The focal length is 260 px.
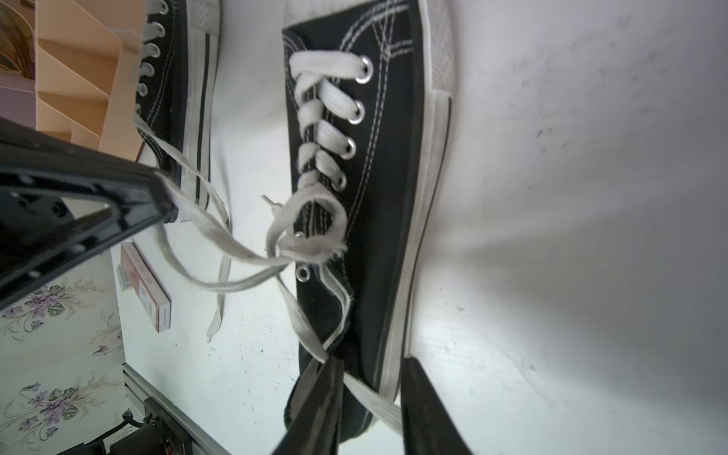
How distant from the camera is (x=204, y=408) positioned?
1.111ft

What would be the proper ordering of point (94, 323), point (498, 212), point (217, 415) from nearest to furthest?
1. point (498, 212)
2. point (217, 415)
3. point (94, 323)

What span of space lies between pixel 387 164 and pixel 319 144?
33 millimetres

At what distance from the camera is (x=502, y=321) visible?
0.392 ft

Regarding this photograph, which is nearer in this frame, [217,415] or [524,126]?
[524,126]

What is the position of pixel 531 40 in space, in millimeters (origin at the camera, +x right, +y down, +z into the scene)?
(66, -70, 102)

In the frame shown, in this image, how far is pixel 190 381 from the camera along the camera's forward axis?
36.0 centimetres

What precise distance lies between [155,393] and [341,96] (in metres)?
0.626

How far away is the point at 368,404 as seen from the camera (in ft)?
0.422

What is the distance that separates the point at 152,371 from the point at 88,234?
1.775ft

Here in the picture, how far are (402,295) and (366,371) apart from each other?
1.71 inches

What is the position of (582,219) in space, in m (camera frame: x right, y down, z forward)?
(0.085, -0.002, 0.099)

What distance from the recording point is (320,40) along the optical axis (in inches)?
4.60

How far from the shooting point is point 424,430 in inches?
2.55

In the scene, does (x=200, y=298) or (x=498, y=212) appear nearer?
(x=498, y=212)

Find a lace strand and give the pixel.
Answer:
(374, 404)

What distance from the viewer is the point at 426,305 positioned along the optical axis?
0.141 metres

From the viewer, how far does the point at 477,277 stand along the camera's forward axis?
0.407 feet
